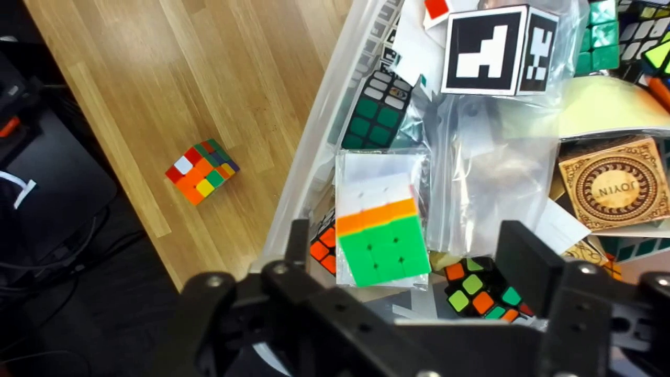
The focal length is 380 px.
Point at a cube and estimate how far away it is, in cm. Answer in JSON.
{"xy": [205, 168], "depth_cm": 45.8}
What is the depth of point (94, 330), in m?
1.636
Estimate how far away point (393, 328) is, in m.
0.086
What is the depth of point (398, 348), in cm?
7.7
